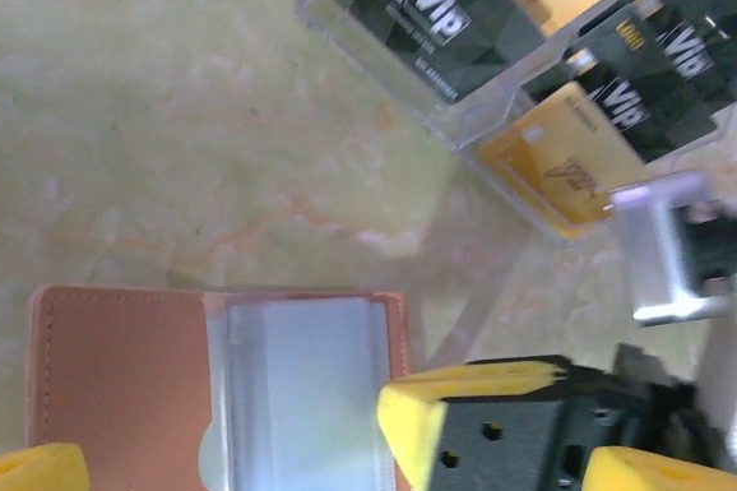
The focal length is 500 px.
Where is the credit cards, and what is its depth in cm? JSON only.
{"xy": [555, 156], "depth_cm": 25.1}
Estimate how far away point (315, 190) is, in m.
0.208
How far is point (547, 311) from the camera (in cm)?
28.3
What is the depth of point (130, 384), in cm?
16.1
